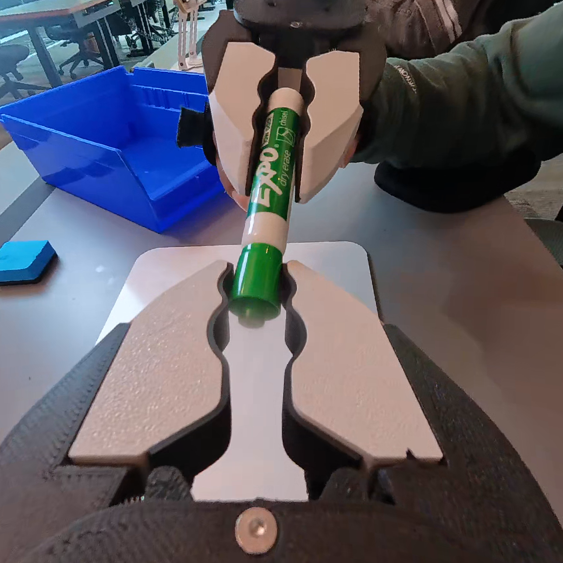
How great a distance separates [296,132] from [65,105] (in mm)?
502

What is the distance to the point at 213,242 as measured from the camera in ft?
1.228

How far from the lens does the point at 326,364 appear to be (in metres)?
0.083

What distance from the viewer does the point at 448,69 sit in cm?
34.0

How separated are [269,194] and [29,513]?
11.7 centimetres

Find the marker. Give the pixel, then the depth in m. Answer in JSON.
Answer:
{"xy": [270, 182], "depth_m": 0.142}

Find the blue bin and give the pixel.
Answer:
[111, 146]

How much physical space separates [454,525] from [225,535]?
3.5 cm

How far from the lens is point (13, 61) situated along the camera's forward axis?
3.059 metres

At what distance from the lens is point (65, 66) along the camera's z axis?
411.0cm

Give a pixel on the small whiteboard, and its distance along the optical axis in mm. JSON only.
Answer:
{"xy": [329, 264], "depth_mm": 336}

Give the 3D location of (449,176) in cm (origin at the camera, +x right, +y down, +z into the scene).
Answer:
(17.7, -11.2, 39.3)

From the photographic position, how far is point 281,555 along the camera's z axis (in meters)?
0.047

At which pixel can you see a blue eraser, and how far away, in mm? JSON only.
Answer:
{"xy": [20, 262], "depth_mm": 334}

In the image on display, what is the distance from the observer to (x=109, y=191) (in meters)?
0.391

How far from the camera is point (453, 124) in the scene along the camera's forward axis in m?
0.350

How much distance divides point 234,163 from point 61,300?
0.265m

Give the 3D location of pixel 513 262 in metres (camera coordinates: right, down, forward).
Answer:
(0.202, -0.017, 0.325)

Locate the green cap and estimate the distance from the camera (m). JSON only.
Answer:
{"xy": [254, 280], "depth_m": 0.120}
